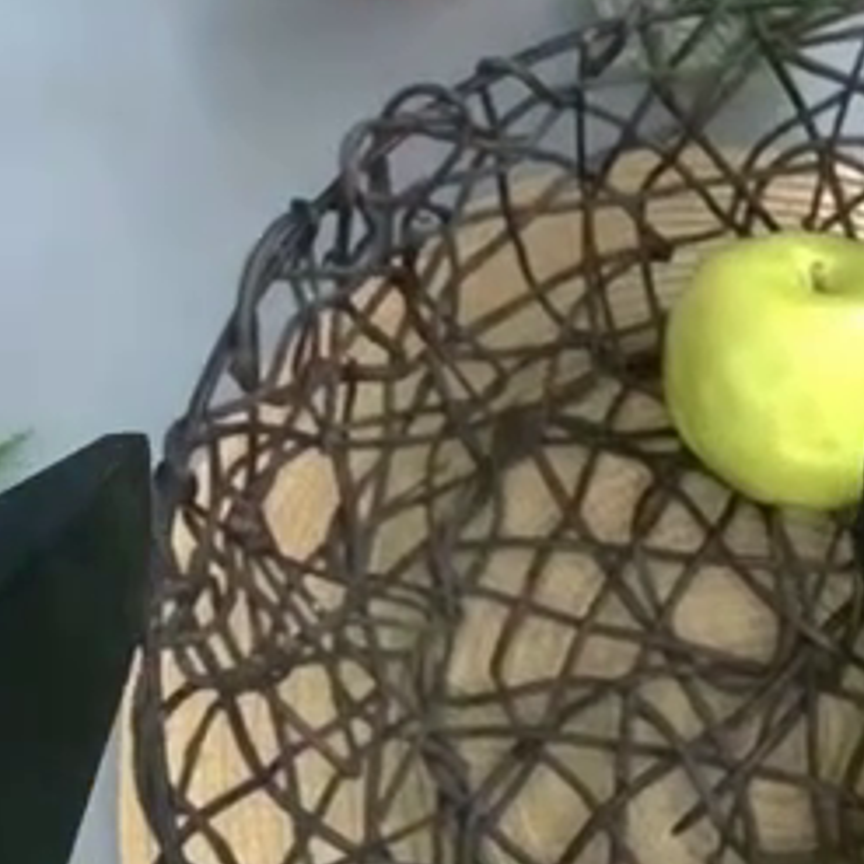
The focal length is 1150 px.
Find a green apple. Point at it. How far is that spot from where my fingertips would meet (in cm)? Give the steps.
Where the fingertips would meet: pixel (534, 492), depth ≈ 10.9 cm
Green apple: pixel (813, 365), depth ≈ 27.8 cm
Forward = object depth - fingertip depth = 27.8 - 10.9 = 16.9 cm
Right of the fingertips ≈ 8.5 cm
Down from the fingertips ≈ -0.2 cm
Straight-line distance = sqrt(forward^2 + right^2 + down^2) = sqrt(16.9^2 + 8.5^2 + (-0.2)^2) = 18.9 cm
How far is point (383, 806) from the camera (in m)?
0.305
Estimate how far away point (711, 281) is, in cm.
29.9
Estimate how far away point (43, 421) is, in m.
0.366
